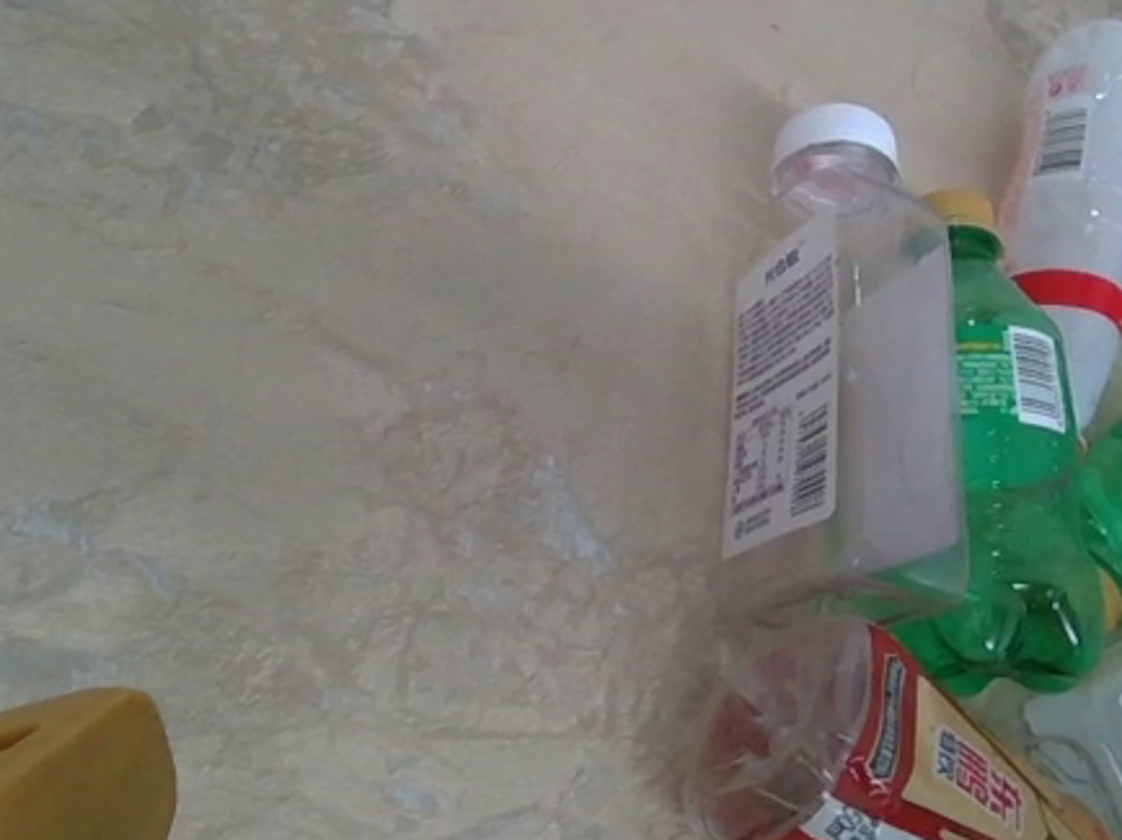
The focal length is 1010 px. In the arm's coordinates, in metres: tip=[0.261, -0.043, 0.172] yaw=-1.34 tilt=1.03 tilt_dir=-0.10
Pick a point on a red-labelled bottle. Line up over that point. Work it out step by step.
Red-labelled bottle: at (921, 802)
Spot straight below the gripper: (307, 812)
Error right in the picture: about 0.116 m
Error up in the picture: about 0.004 m
Picture right, in the arm's axes = (cos(yaw), sin(yaw)) = (cos(-1.34), sin(-1.34)) = (0.229, -0.973)
Picture up, in the arm's axes = (-sin(yaw), cos(yaw)) = (0.973, 0.229)
Move = error right * picture right + error up * picture up = 0.116 * (0.229, -0.973) + 0.004 * (0.973, 0.229) = (0.030, -0.112) m
Target = tip + move = (0.261, -0.043) + (0.030, -0.112) = (0.291, -0.155) m
Distance to move = sqrt(0.030^2 + (-0.112)^2) = 0.116 m
Already lined up (within 0.02 m)? 0.116 >= 0.02, so no
